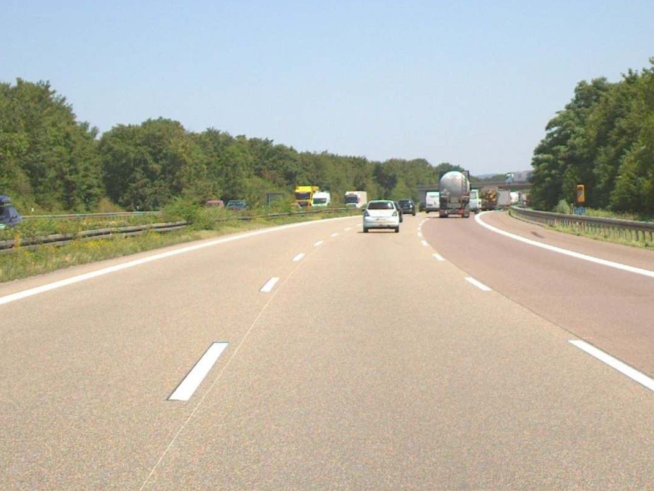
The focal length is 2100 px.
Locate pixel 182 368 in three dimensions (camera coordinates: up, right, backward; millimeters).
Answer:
(-1113, -1321, -19139)

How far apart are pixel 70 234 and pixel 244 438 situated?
1605 inches

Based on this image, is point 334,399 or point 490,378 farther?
point 490,378

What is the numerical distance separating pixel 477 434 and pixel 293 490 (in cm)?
308

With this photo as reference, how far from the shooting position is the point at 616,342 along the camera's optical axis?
890 inches

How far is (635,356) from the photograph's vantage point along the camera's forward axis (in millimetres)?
20415

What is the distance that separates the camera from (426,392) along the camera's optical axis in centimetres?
1693

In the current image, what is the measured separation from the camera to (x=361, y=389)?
1725cm

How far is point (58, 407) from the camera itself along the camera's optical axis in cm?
1565

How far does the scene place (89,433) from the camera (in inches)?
548

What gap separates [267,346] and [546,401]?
6.54 m

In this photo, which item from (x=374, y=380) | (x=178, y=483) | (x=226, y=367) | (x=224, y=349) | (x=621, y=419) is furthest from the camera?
(x=224, y=349)

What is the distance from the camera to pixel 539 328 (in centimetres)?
2520

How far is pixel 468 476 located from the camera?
38.3ft

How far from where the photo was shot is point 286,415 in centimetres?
1504

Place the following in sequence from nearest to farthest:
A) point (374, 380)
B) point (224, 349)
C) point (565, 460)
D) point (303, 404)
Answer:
point (565, 460)
point (303, 404)
point (374, 380)
point (224, 349)

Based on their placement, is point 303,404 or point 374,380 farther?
point 374,380

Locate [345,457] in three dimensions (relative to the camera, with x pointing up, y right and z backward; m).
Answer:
(-1.26, 0.11, -12.60)

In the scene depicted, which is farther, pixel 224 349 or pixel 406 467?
pixel 224 349

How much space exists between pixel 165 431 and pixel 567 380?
508cm

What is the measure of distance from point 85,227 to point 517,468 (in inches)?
1755

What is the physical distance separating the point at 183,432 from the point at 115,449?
1.01m

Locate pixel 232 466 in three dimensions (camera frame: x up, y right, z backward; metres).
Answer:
(-1.27, -0.55, -12.16)
